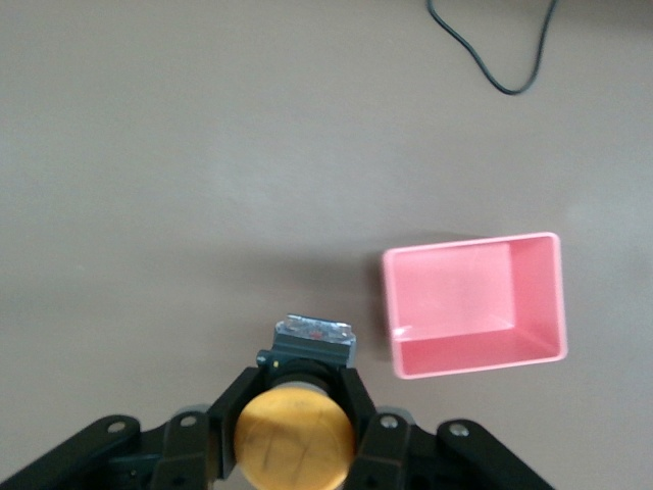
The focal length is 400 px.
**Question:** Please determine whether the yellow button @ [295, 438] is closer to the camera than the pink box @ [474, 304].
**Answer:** Yes

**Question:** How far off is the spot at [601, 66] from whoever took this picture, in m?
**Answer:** Roughly 0.386 m

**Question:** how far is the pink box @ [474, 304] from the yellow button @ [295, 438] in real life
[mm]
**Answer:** Roughly 314 mm

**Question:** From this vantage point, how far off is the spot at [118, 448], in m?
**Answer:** Roughly 0.102 m

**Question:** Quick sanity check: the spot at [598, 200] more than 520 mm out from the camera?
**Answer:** No

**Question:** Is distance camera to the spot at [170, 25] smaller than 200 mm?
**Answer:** No

